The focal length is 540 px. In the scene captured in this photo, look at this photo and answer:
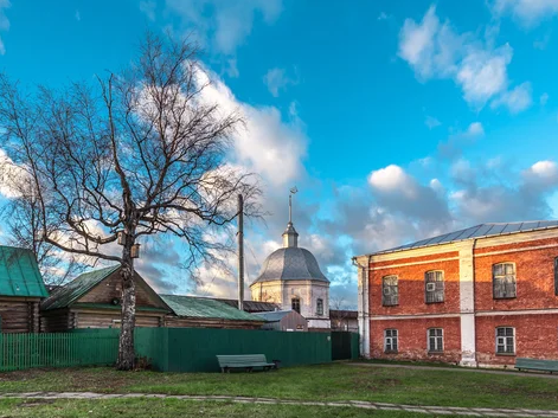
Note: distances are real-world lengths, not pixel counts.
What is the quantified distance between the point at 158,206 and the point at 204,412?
11.7 m

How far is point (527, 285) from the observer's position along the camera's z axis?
78.6 feet

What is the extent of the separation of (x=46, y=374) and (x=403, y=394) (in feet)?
37.2

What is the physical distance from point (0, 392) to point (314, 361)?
16008mm

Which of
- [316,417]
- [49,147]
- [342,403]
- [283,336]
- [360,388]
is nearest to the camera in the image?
[316,417]

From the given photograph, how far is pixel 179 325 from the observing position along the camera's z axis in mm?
28915

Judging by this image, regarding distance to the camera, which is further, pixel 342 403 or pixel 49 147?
pixel 49 147

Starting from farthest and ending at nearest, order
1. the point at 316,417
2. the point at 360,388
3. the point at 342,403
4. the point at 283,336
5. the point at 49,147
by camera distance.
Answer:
the point at 283,336 > the point at 49,147 > the point at 360,388 > the point at 342,403 > the point at 316,417

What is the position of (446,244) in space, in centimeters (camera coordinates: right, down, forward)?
(862, 184, 2725)

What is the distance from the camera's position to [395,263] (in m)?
29.7

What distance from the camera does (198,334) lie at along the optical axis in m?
20.6

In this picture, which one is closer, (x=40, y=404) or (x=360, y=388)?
(x=40, y=404)

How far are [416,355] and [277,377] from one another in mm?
12300

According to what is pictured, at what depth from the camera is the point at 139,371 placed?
18917mm

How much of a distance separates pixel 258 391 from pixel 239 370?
7.10 meters

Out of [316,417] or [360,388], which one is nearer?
[316,417]

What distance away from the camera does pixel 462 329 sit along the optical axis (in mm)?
25991

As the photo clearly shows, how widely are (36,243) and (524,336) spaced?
21.7 metres

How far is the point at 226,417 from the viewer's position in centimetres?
953

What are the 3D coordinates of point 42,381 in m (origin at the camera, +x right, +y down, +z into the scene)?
(-6.67, 4.89, 15.43)

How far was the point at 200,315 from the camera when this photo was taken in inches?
1163

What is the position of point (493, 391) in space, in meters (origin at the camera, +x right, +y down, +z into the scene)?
(6.33, 5.39, 15.47)

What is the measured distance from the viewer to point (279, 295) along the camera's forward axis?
53.3 metres
